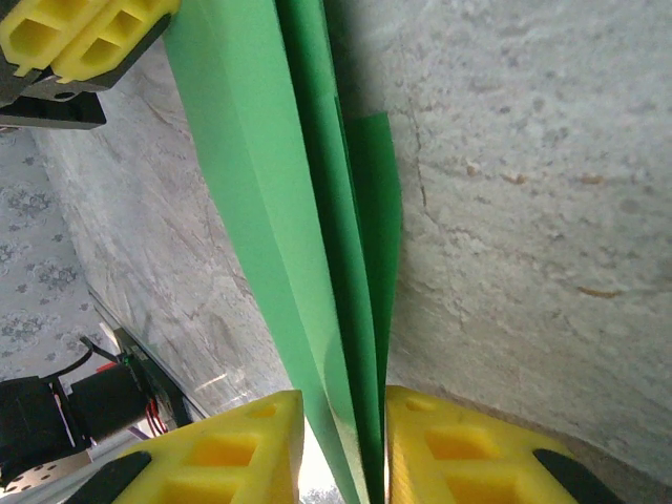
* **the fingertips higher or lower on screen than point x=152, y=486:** Higher
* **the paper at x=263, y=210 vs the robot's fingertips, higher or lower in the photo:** Higher
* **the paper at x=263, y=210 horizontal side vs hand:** Left
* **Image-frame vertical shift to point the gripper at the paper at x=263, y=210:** Up
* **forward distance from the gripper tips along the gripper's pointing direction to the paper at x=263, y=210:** 47 millimetres
